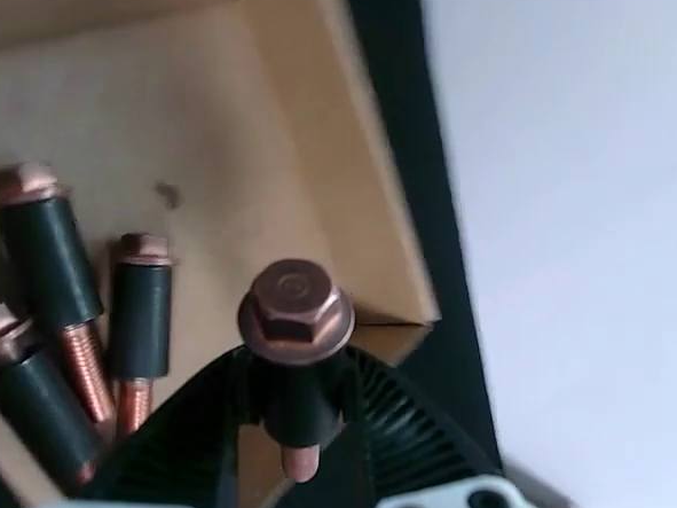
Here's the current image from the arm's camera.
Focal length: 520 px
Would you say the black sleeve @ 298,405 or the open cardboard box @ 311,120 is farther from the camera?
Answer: The open cardboard box
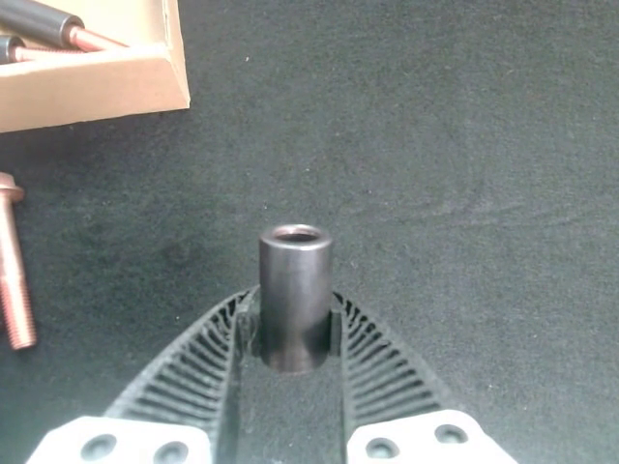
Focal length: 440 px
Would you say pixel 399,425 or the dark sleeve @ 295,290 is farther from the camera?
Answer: The dark sleeve @ 295,290
